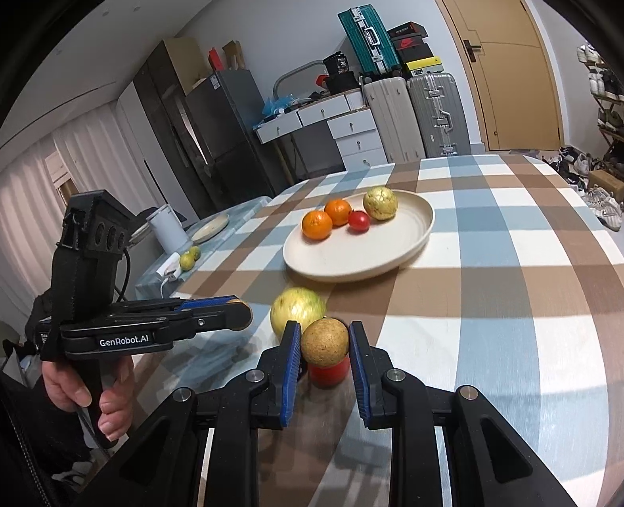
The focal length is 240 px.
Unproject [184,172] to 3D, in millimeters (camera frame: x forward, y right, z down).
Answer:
(2665, -1615, -1049)

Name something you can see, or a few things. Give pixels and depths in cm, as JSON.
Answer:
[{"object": "white kettle", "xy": [167, 230], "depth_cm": 105.1}, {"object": "small dish", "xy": [209, 230], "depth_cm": 98.6}]

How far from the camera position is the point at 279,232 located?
1.475 ft

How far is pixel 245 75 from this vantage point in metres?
1.967

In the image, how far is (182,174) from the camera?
2703 mm

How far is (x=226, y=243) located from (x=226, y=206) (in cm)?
245.9

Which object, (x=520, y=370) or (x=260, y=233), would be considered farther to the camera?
(x=260, y=233)

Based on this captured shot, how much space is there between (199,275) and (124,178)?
3547 mm

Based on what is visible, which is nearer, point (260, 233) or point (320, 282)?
point (320, 282)

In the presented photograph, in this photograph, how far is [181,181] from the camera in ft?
9.143

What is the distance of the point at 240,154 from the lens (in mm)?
2133

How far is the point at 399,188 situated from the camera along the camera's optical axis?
0.421 metres

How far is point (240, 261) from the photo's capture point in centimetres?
41.3

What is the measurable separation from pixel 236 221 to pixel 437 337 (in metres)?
0.933

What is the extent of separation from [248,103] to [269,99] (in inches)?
11.06

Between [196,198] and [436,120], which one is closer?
[436,120]

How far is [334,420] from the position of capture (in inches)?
5.47

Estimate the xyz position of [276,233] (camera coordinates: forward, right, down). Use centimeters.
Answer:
(45.3, -6.7, -3.8)
